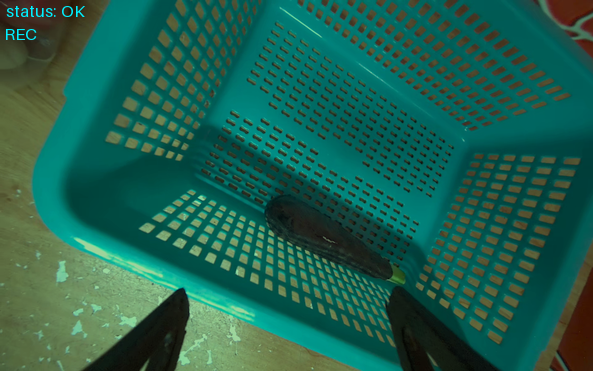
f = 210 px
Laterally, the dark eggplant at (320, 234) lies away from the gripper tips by 32 mm to the right.
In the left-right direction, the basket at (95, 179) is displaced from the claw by 111 mm to the left.
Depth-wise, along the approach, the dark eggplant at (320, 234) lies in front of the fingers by 94 mm.
